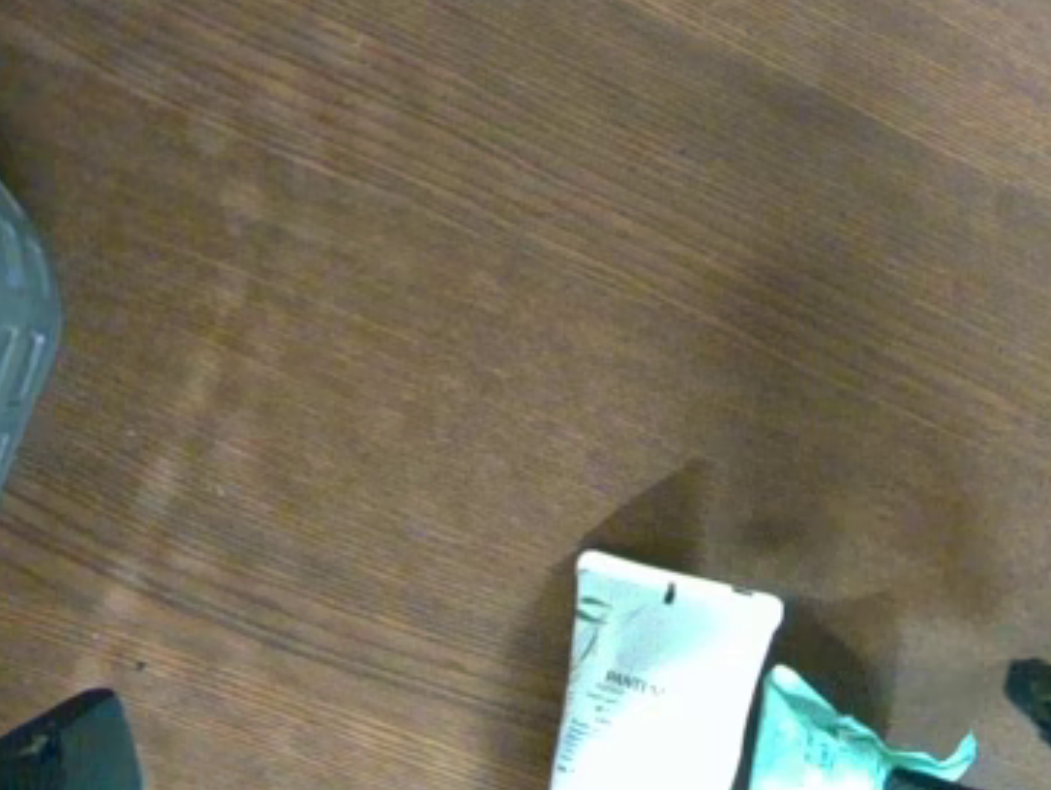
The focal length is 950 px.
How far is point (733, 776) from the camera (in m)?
0.360
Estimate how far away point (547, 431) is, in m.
0.350
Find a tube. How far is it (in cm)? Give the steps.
Location: (675, 631)
Endpoints: (557, 737), (735, 762)
Size in pixels = √((735 - 557)² + (762 - 737)²) = 180 px
True size ≈ 6.2 cm
Depth = focal length × true size / size in pixels = 950 × 6.2 / 180 = 32.7 cm
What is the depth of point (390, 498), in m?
0.340
